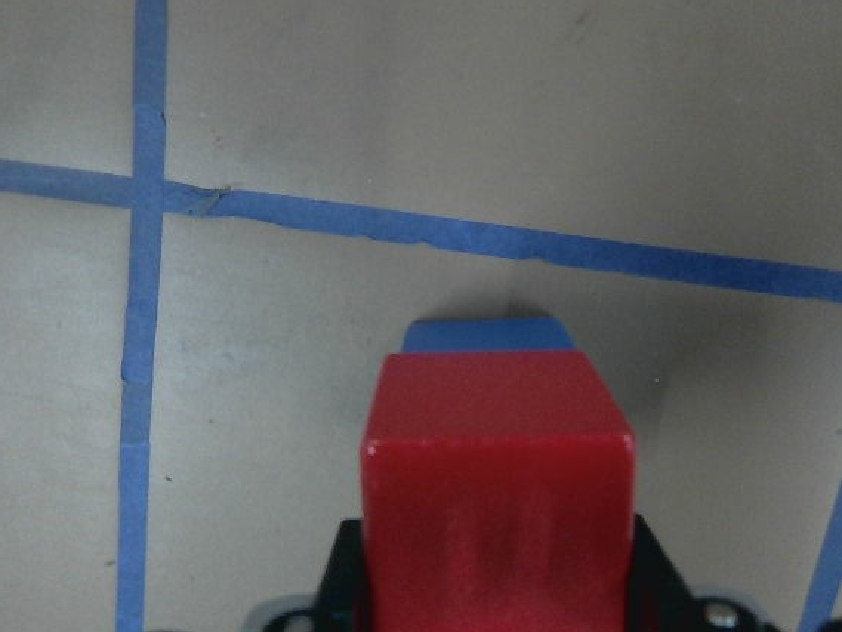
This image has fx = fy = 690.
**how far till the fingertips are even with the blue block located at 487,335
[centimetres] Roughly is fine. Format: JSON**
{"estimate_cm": 5}

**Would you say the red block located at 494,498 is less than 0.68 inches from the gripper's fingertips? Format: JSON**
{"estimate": false}

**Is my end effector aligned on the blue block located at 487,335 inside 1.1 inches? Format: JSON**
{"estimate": false}

